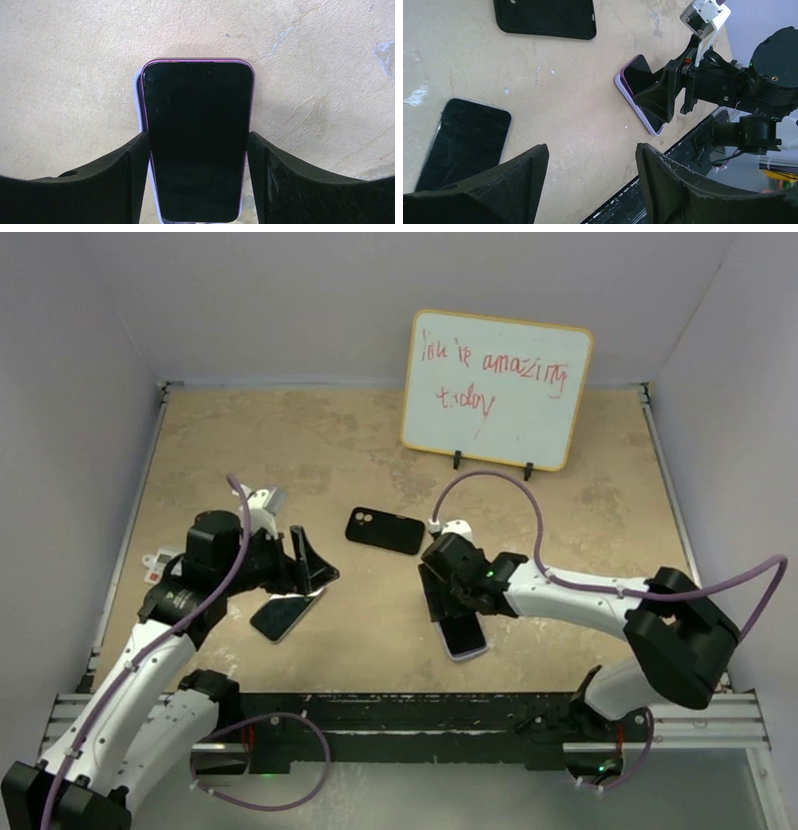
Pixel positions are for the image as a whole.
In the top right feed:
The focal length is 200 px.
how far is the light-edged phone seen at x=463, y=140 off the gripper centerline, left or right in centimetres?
14.8 cm to the left.

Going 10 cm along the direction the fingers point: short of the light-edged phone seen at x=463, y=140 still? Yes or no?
No.

